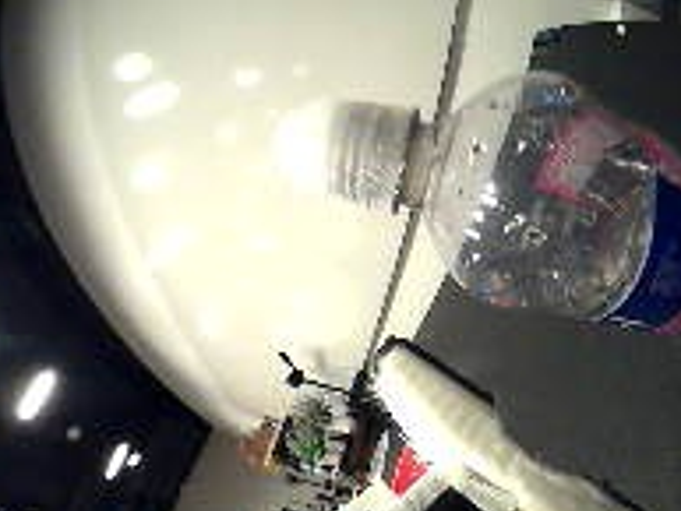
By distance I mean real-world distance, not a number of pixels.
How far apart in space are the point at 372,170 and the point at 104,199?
1.66 metres

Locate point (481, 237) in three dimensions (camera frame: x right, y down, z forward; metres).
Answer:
(0.030, -0.004, 0.052)

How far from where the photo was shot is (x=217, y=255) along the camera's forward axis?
1032 mm

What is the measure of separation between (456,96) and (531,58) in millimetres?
172

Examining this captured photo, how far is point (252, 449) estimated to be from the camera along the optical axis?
2239 mm

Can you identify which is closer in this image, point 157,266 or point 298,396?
point 157,266

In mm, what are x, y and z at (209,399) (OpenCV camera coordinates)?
(-1821, 2040, 3249)

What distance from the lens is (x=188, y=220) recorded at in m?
0.95

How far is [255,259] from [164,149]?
20.10 inches

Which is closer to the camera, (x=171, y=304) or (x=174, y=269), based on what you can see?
(x=174, y=269)

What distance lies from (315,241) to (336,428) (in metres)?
1.32

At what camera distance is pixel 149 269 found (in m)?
1.33

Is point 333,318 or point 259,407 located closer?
point 333,318

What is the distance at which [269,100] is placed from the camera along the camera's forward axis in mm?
577

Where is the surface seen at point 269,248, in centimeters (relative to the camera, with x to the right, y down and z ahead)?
(-24.5, -2.3, 91.0)

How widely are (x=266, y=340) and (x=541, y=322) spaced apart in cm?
134.5

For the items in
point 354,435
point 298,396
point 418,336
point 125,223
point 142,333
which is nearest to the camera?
point 418,336

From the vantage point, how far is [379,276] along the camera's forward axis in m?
0.85

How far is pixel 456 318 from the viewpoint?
1.819 ft

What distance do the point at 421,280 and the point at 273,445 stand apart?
224.0cm

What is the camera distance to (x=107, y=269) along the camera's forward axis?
167.8 centimetres

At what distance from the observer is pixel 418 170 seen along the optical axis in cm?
5.9

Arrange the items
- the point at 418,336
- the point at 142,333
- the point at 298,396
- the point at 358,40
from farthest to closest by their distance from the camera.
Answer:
the point at 142,333 → the point at 298,396 → the point at 418,336 → the point at 358,40
